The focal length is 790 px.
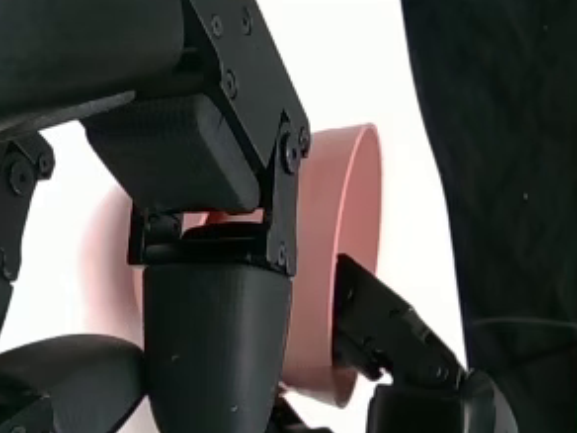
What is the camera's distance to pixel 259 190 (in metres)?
0.132

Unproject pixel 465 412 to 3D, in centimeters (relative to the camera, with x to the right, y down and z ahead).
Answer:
(5.2, 5.9, 23.7)

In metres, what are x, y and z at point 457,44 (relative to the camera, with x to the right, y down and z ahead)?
(0.182, -0.186, 0.896)

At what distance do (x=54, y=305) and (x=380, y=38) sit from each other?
1.101ft

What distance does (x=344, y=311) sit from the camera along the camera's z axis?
26.6 cm

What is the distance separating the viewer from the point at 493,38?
880 millimetres

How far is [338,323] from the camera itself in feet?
0.871

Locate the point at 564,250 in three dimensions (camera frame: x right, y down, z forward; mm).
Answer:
(317, 41, 948)

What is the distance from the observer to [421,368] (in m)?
0.249

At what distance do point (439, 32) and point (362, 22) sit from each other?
0.387m

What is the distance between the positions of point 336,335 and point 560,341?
0.811 metres

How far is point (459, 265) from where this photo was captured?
1032mm

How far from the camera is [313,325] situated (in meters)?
0.264

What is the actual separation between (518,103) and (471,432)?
72.2 cm

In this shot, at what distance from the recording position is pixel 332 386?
277 millimetres

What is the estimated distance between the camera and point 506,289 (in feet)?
3.320
